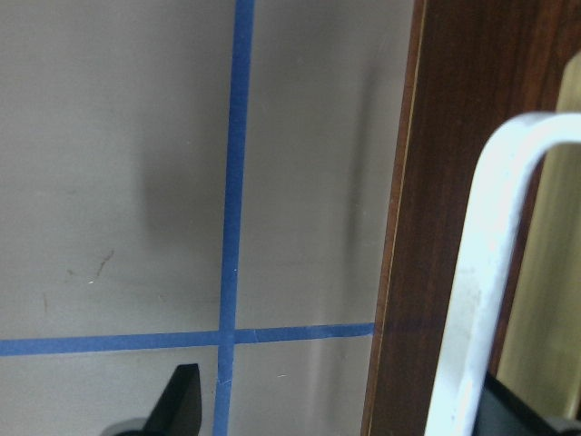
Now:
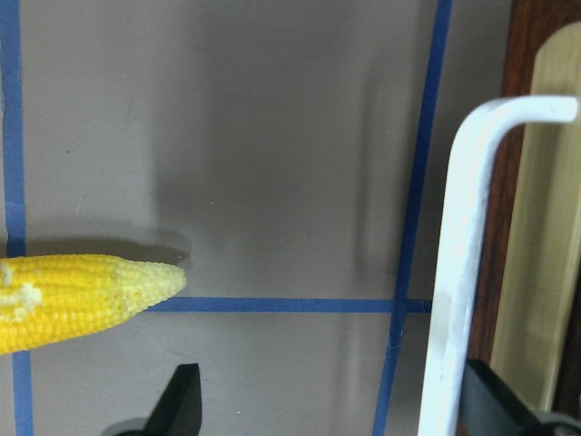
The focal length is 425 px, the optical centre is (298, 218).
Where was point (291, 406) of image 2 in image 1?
out of view
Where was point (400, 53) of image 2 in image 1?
[200, 52]
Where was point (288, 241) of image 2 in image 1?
[86, 272]
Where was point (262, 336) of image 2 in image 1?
[70, 378]
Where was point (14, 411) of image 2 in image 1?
out of view
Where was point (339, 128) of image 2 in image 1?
[133, 141]
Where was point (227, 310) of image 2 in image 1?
[19, 353]
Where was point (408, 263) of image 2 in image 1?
[240, 288]
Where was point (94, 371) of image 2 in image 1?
out of view
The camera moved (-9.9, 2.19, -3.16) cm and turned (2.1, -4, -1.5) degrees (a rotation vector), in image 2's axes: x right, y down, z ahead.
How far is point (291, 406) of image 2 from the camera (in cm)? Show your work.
Same point in image 1: out of view, so can't triangulate
Estimated depth: about 31.9 cm
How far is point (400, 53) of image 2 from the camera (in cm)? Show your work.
Same point in image 1: (200, 52)
Lens distortion: small
With the camera's turn undone = (200, 52) rotated by (-2.1, 4, 1.5) degrees = (236, 70)
Shift in x = 236 - 400 = -164 px
Pixels from centre = 236 - 298 = -62 px
Depth = (focal length * move right - pixels from centre * move ahead) / shift = (425 * (-9.9) - (-62) * (-3.16)) / (-164) = (-4207.5 - 195.92) / (-164) = -4403.42 / (-164) = 26.9 cm
